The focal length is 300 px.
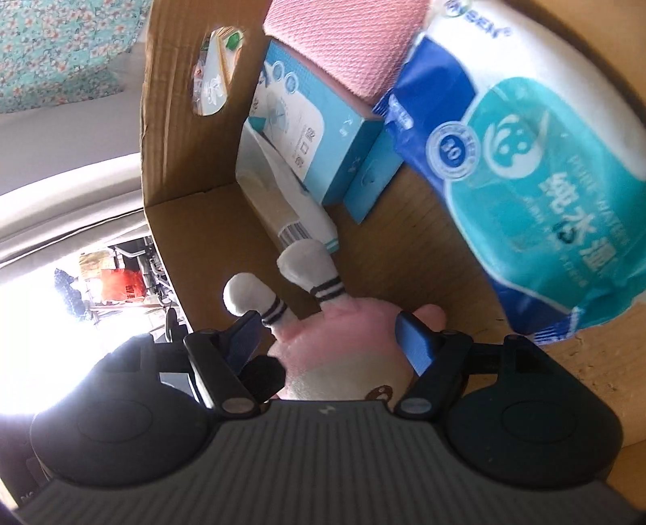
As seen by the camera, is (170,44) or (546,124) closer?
(546,124)

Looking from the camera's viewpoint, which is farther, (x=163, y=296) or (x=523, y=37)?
(x=163, y=296)

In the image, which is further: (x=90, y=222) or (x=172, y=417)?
(x=90, y=222)

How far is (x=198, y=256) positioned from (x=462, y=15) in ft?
0.832

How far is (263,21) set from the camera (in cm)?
14.4

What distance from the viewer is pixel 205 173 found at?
0.241 m

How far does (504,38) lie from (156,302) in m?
2.060

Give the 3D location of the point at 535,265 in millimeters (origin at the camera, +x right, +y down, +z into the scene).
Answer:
(68, 6, 82)

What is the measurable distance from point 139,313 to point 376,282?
2306 millimetres

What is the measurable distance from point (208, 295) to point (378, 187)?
163 millimetres

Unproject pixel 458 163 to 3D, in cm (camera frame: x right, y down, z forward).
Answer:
(4.6, -2.9, 9.4)

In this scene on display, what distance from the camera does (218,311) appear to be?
0.763 ft

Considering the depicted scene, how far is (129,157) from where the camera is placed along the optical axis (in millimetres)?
1041

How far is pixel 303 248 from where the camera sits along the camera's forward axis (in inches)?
6.71

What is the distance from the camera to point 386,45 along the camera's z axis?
0.371 ft

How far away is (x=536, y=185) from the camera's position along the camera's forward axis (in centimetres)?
7.4

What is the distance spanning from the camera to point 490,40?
0.067 meters
